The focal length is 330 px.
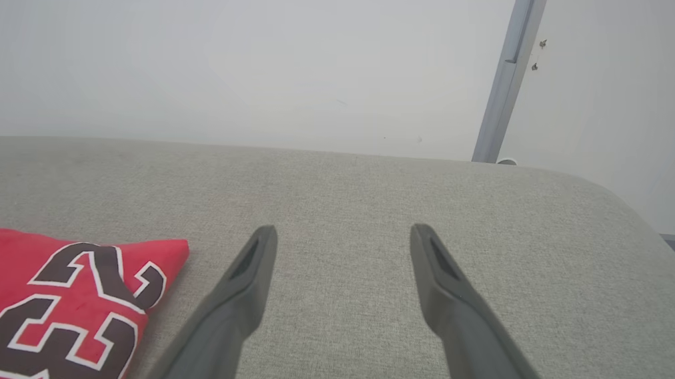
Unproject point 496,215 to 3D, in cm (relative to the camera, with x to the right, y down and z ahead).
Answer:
(16.5, 2.7, 34.2)

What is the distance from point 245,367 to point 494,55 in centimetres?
55.3

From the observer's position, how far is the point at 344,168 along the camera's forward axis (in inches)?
16.06

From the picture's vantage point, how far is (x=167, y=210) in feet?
1.057

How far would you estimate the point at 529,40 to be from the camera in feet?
1.783

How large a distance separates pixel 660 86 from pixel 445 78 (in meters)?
0.416

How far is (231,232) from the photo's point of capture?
297 millimetres

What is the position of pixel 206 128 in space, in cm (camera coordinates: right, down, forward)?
(-25.5, -11.8, 63.5)

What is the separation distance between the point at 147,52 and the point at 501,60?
60.3 cm

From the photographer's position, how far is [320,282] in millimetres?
259

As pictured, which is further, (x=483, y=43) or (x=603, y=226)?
(x=483, y=43)

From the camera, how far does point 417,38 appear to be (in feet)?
1.701

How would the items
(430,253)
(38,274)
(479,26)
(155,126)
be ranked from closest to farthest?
1. (430,253)
2. (38,274)
3. (479,26)
4. (155,126)

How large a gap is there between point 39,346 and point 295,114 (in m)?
0.498

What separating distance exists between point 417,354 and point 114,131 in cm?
69.8

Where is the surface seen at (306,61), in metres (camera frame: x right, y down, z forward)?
(-0.052, -0.217, 0.551)

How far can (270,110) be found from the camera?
0.606 meters

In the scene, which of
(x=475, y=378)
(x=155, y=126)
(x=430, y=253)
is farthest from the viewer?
(x=155, y=126)

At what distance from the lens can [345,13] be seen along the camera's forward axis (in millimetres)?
501

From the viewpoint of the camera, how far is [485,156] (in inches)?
26.47

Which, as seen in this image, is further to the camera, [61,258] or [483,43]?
[483,43]

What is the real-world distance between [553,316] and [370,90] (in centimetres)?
43.5

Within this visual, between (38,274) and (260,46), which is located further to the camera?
(260,46)
